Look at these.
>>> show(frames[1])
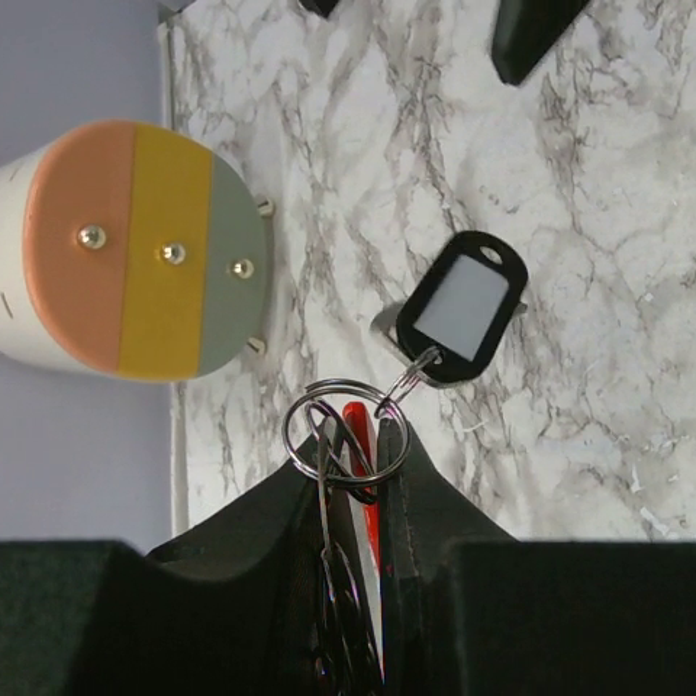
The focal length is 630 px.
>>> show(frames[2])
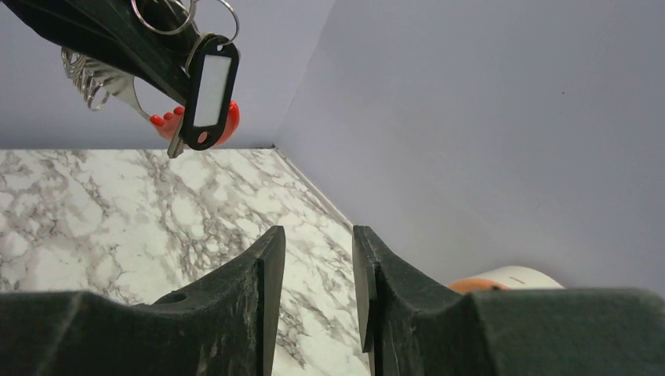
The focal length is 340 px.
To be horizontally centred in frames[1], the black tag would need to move left.
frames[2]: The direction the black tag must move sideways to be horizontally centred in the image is right.
